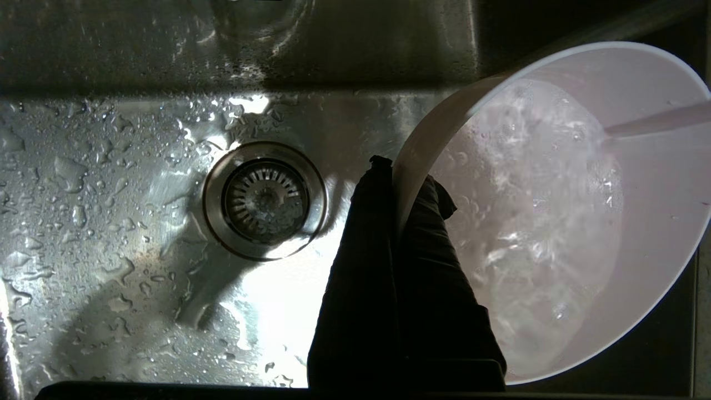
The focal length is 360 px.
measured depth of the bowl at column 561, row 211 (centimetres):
16.5
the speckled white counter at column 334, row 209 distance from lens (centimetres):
not in view
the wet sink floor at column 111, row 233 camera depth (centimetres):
31.5
